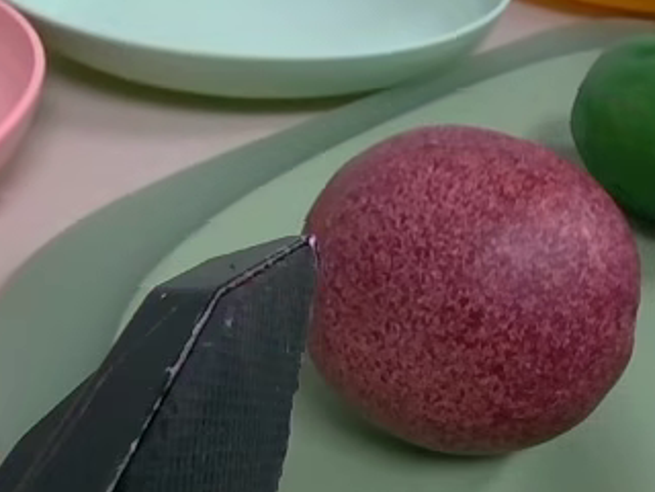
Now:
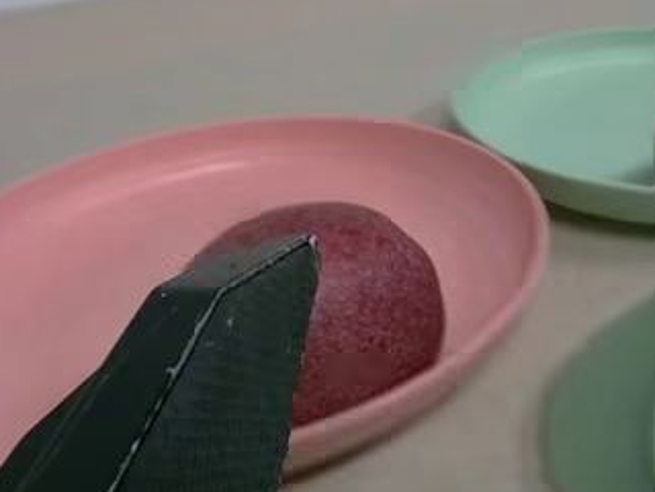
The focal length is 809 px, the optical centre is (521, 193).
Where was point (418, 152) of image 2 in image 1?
out of view
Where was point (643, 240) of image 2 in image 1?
[190, 112]
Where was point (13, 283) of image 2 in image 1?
out of view
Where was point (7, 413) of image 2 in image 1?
out of view
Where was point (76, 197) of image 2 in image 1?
out of view
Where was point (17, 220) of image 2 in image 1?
out of view
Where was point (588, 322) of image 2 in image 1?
[86, 201]
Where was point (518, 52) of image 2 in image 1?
out of view
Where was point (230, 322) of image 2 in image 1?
on the gripper
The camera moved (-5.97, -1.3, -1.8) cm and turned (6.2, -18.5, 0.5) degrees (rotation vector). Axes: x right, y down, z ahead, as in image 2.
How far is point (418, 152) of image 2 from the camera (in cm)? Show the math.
Match in image 1: out of view, so can't triangulate
Depth by eye ≈ 30.1 cm
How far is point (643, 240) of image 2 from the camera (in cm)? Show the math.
Match in image 1: (190, 112)
Lens distortion: small
Corrected for the turn = (190, 112) rotated by (-6.2, 18.5, -0.5) degrees = (469, 205)
Disparity in x = 469 - 643 = -174 px
Pixels from centre = 469 - 521 = -52 px
Depth = (focal length × move right - pixels from centre × move ahead) / disparity = (809 × (-5.97) - (-52) × (-1.8)) / (-174) = (-4829.73 - 93.6) / (-174) = -4923.33 / (-174) = 28.3 cm
